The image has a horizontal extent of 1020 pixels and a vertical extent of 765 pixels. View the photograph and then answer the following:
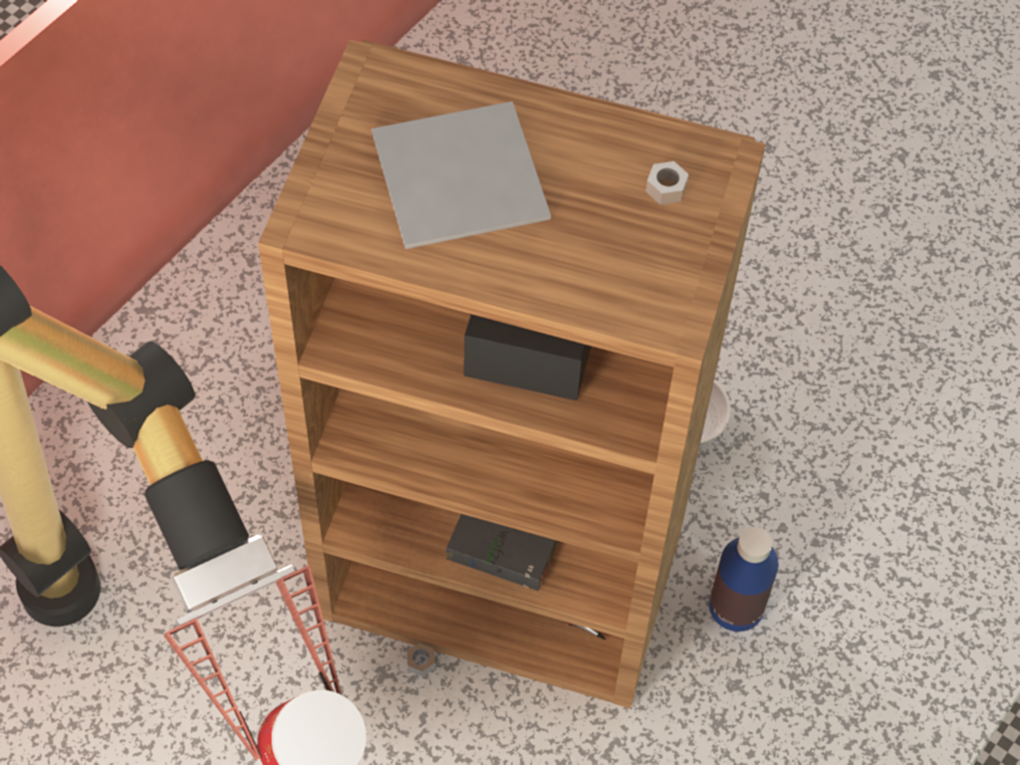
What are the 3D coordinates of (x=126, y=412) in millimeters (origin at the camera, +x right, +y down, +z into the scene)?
(-293, 23, 1492)

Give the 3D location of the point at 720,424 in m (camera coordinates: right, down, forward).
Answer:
(0.214, 0.043, 1.980)

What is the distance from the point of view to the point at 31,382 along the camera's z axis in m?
2.035

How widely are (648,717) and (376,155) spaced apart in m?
0.696

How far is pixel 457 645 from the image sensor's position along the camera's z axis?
6.083 ft

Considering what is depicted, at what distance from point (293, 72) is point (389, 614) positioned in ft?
2.074

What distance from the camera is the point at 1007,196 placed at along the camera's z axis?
216.1 centimetres

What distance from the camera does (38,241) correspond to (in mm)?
1898

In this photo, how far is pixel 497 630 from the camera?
186.3cm

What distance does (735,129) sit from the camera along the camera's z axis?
2.201m

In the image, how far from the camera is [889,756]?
182.6cm

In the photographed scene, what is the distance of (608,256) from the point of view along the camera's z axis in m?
1.345

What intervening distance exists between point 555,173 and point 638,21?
3.108 feet

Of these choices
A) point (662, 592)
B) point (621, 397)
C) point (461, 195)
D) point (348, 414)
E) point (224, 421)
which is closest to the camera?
point (461, 195)

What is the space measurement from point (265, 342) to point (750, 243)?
0.534m

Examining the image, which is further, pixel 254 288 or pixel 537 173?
pixel 254 288

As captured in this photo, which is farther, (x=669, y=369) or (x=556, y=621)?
(x=556, y=621)
